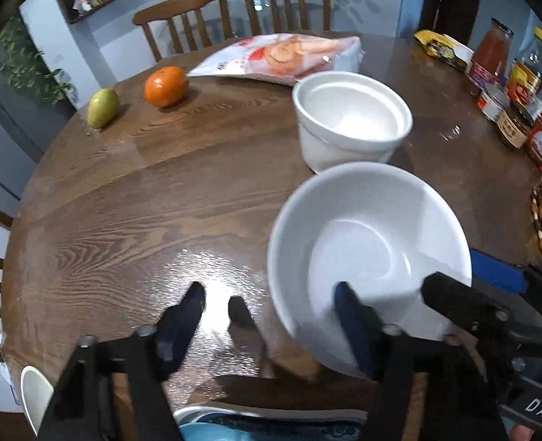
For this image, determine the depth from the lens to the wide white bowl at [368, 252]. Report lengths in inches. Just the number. 6
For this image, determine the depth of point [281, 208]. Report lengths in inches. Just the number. 7
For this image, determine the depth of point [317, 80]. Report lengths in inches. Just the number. 6
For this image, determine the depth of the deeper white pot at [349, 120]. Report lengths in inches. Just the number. 6
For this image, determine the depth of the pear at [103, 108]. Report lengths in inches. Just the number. 9
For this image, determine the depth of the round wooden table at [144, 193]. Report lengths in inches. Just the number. 7
